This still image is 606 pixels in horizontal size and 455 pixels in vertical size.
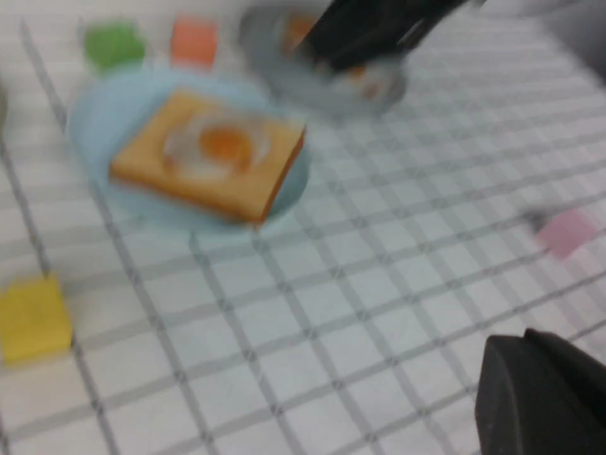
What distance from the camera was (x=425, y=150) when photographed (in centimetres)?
59.8

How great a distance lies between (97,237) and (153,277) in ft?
0.157

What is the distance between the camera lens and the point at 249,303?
39.9 cm

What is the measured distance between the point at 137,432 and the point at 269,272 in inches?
5.89

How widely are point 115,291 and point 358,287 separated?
0.181 meters

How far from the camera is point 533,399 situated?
0.304 feet

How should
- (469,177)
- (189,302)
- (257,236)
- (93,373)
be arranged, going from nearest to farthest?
(93,373), (189,302), (257,236), (469,177)

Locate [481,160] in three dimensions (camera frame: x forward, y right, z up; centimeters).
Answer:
(62.1, 19.4, 7.2)

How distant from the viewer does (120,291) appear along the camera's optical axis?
36.9cm

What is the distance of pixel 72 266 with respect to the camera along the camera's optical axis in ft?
1.210

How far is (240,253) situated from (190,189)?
0.202 ft

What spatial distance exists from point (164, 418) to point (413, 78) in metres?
0.502

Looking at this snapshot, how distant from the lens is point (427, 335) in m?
0.437

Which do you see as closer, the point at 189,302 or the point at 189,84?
the point at 189,302

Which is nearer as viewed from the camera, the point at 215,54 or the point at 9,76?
the point at 9,76

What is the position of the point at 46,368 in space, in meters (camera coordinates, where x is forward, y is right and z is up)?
(0.322, -0.145, -0.079)

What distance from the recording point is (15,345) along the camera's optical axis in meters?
0.295

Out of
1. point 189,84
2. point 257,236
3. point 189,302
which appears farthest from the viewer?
point 189,84

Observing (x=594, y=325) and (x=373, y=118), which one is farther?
(x=373, y=118)

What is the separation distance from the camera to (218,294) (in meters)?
0.394

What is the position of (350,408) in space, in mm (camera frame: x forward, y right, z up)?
(374, 31, -119)

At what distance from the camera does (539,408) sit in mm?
91

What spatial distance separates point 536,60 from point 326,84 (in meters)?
0.399
